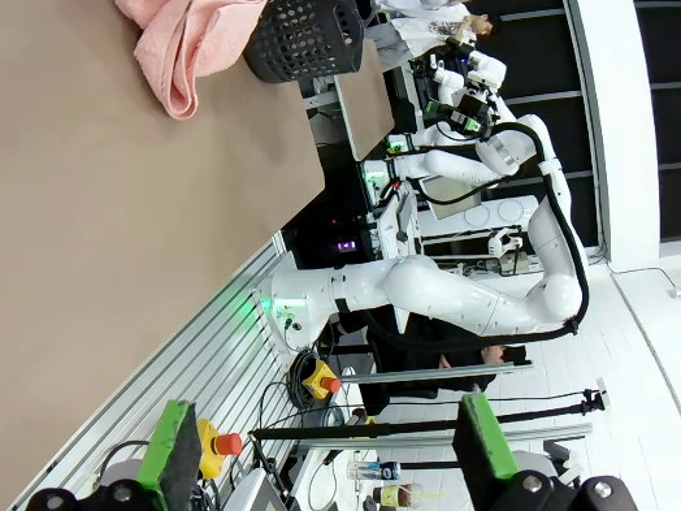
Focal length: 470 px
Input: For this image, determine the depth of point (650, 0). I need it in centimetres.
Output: 314.1
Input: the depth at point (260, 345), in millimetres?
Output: 1066
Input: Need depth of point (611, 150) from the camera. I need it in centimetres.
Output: 376.8
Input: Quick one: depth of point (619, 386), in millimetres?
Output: 2655
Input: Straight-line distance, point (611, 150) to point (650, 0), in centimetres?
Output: 150.8
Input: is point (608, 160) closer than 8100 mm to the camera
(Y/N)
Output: Y
